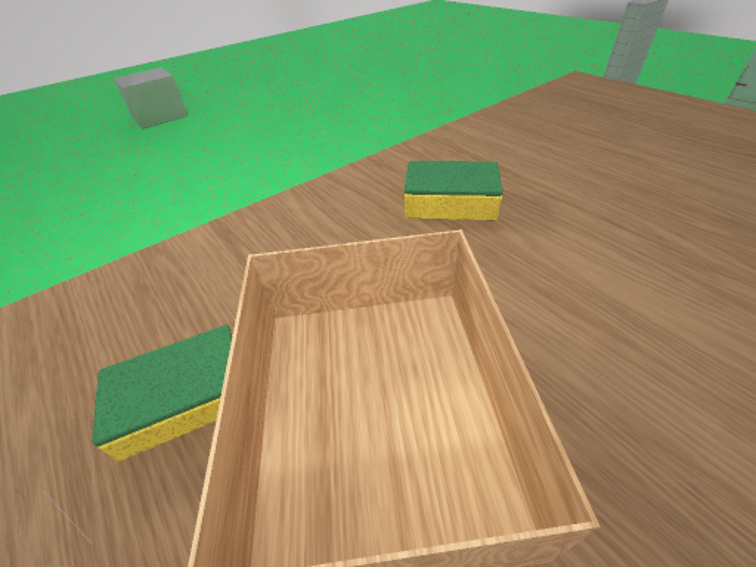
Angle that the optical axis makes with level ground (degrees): 45
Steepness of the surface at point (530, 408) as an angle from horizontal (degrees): 89
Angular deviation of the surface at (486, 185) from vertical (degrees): 88
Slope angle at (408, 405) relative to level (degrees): 0
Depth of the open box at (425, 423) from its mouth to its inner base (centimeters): 7.8
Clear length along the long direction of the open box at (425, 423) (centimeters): 21.0
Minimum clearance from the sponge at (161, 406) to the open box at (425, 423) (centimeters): 0.8
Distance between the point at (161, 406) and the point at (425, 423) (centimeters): 18.9
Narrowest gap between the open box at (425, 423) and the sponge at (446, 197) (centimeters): 12.6
